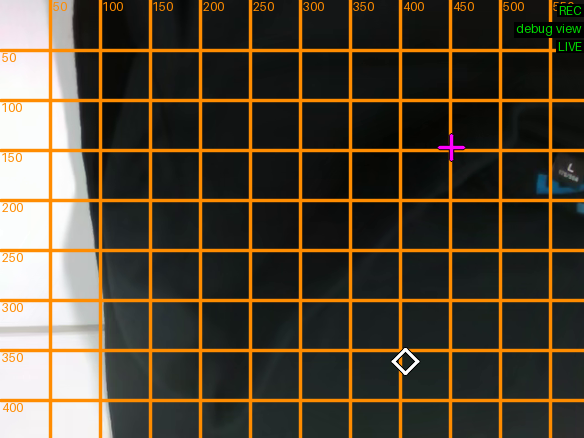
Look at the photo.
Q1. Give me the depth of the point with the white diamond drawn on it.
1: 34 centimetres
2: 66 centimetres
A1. 1

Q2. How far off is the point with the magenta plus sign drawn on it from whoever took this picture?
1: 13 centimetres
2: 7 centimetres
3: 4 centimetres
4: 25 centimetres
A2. 4

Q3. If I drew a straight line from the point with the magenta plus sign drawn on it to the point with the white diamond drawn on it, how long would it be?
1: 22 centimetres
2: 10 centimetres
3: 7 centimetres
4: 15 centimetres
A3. 4

